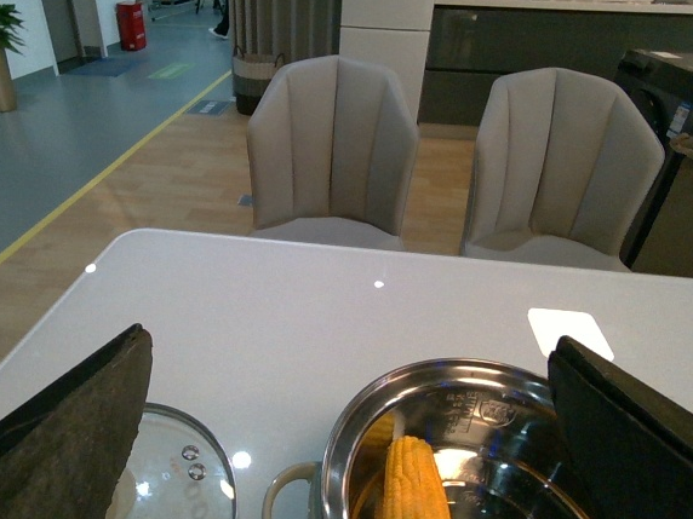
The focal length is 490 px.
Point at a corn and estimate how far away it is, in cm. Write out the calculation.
Position in the image: (414, 491)
Opposite edges: (384, 481), (441, 481)
Size in pixels = 441 - 384 = 57 px
Physical size ~ 4.2 cm
Depth = focal length * physical size / size in pixels = 490 * 4.2 / 57 = 36.1 cm
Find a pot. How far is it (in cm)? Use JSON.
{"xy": [484, 413], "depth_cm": 39.0}
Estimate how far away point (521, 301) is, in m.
0.701
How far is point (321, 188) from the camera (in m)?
1.497
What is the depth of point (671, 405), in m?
0.078
